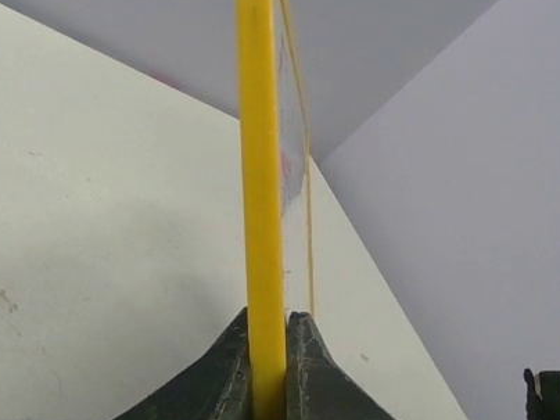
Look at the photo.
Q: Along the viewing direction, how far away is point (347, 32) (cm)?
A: About 81.3 centimetres
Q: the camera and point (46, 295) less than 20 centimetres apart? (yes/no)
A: No
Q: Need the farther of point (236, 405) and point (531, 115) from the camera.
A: Point (531, 115)
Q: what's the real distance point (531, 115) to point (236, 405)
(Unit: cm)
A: About 81.7 centimetres
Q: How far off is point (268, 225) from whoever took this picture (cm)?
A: About 10.2 centimetres
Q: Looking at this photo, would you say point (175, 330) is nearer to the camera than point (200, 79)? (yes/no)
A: Yes
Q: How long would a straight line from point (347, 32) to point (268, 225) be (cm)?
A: About 75.5 centimetres
